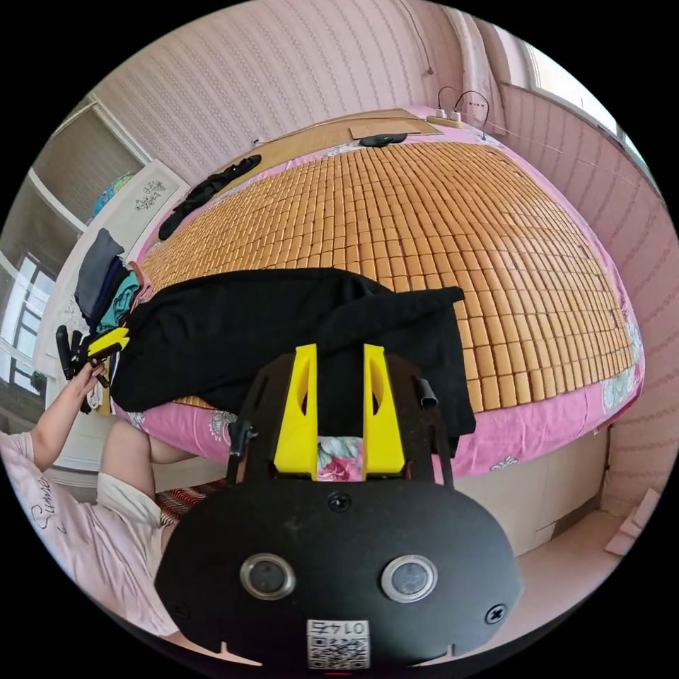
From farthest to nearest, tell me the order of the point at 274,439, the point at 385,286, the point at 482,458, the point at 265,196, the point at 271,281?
the point at 265,196 → the point at 271,281 → the point at 385,286 → the point at 482,458 → the point at 274,439

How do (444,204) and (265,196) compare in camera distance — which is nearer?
(444,204)

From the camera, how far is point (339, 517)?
0.131 feet

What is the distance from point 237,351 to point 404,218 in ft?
1.182

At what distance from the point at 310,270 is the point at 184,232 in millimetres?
818

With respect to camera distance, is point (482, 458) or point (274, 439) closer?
point (274, 439)

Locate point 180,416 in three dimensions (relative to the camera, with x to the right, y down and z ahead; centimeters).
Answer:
(-31.3, 13.9, 31.1)

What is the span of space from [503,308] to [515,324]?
0.026m

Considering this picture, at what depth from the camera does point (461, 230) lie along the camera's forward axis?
0.258m

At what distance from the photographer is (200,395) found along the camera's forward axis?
0.970 feet

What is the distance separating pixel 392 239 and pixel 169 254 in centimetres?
88.9

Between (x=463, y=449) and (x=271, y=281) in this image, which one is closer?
(x=463, y=449)

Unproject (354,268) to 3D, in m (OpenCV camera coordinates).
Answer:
(0.027, -0.118, 0.287)

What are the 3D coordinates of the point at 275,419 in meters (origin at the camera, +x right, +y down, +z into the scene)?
(-0.024, 0.029, 0.073)

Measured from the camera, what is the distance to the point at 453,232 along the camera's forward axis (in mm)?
261

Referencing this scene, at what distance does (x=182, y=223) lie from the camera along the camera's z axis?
2.399 ft

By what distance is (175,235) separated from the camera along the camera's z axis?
699 mm

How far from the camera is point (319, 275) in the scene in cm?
29.5

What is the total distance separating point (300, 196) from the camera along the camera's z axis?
0.423m

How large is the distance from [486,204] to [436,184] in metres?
0.118

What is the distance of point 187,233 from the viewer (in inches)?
24.56

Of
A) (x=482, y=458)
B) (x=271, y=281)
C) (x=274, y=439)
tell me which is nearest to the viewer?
(x=274, y=439)

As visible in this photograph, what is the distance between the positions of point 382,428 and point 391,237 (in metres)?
0.311
